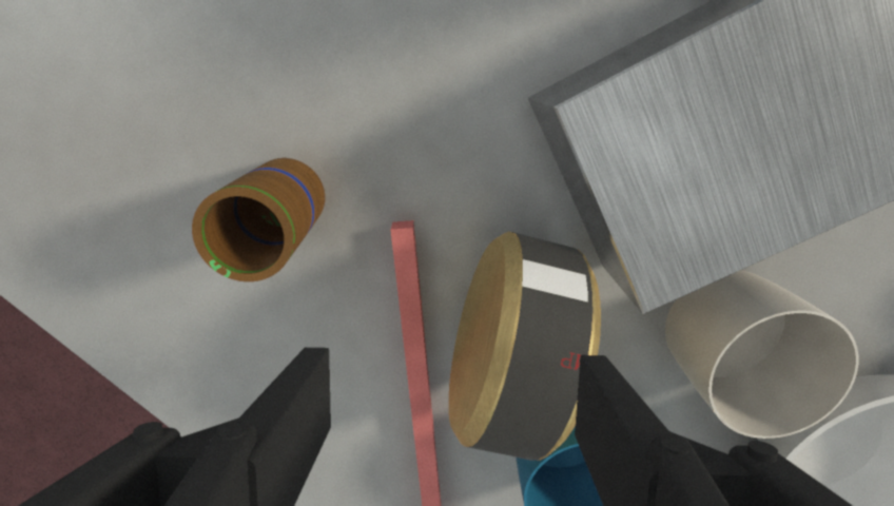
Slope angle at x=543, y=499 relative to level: 88 deg
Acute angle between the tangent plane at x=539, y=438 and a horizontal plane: 17 deg
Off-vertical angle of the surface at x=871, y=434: 90 deg
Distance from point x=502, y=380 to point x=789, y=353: 0.167 m
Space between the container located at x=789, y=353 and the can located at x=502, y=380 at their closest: 0.062 m
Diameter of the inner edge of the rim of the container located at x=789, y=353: 0.058 m
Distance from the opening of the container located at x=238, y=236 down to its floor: 0.053 m
